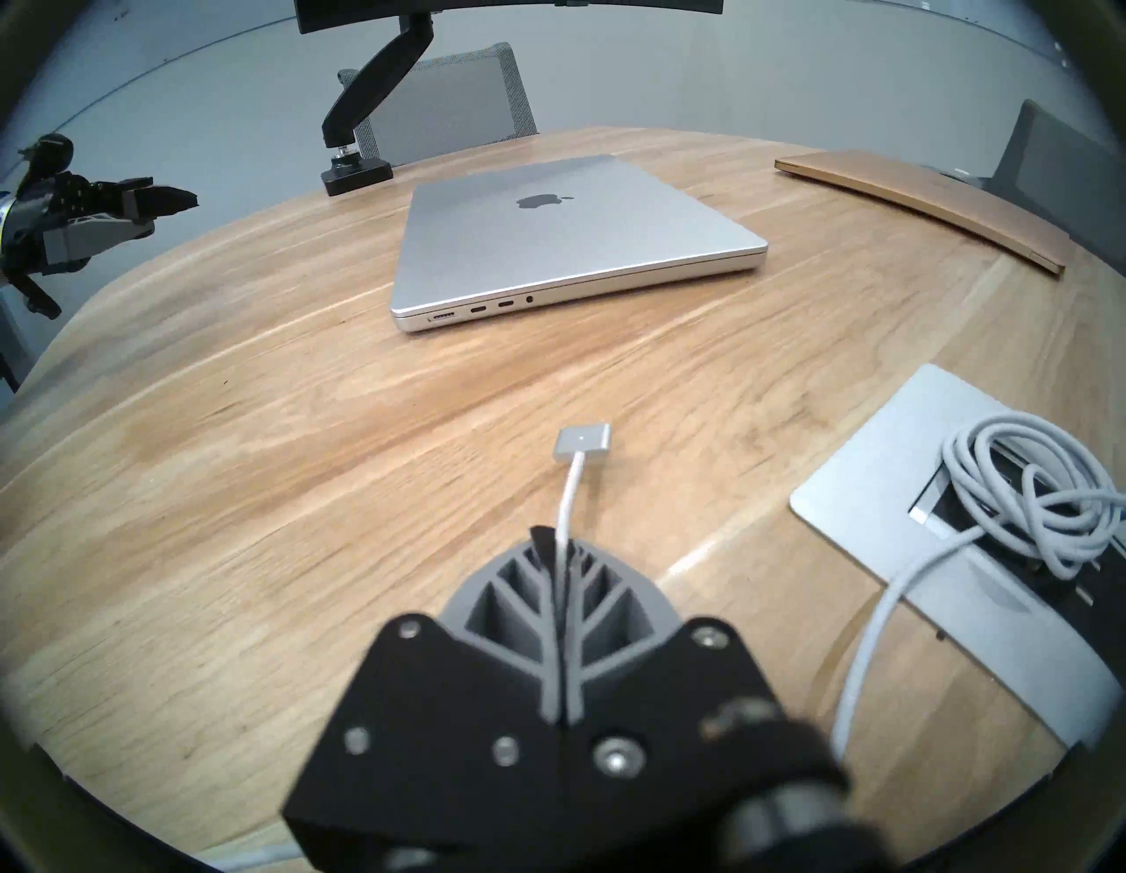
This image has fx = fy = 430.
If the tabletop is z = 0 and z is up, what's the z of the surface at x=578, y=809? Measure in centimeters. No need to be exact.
Its height is 5 centimetres.
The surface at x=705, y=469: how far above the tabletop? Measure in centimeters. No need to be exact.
It's 0 centimetres up.
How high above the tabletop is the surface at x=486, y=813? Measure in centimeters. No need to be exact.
It's 5 centimetres up.
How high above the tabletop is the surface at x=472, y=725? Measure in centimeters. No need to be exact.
Its height is 5 centimetres.
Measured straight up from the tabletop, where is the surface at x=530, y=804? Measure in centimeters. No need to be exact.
Its height is 5 centimetres.
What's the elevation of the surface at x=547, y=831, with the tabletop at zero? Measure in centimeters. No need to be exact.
It's 5 centimetres up.
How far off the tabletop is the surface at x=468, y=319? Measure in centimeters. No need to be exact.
It's 0 centimetres up.
